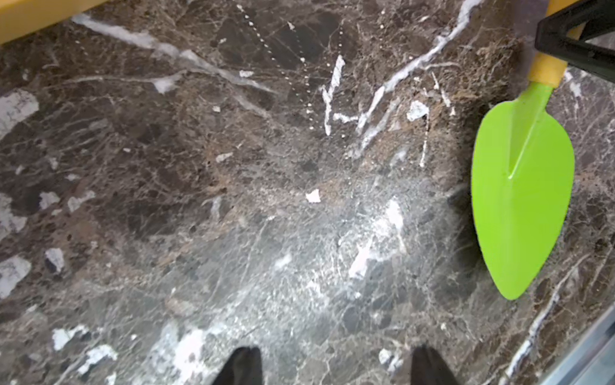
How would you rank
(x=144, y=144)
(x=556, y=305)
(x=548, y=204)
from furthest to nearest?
(x=556, y=305)
(x=548, y=204)
(x=144, y=144)

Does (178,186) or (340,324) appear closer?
(178,186)

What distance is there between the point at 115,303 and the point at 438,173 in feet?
0.542

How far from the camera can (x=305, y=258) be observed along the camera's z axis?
202 millimetres

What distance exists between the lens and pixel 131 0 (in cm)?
16.5

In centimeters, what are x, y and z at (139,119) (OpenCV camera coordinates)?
(-7.0, -3.0, 17.2)

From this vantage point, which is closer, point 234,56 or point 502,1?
point 234,56

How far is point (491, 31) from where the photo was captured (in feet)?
0.719

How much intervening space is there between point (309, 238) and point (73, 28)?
0.131 metres

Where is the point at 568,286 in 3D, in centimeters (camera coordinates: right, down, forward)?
(17.0, 5.6, 25.8)

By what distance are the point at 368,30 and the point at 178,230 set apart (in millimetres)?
127

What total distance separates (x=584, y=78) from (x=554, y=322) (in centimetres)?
14.9

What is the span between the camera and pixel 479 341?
24.0 cm

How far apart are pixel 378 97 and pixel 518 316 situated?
6.13 inches

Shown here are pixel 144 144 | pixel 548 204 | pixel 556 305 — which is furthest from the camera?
pixel 556 305

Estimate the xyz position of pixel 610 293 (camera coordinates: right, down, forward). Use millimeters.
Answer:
(209, 64, 271)

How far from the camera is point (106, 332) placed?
0.180 meters

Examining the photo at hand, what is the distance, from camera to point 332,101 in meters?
0.196

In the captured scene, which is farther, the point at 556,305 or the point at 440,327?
the point at 556,305

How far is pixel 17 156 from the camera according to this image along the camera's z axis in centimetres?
16.2

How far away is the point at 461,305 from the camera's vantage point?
23.3 centimetres

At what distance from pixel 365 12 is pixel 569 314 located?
22.4 cm

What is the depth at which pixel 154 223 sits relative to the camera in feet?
0.589
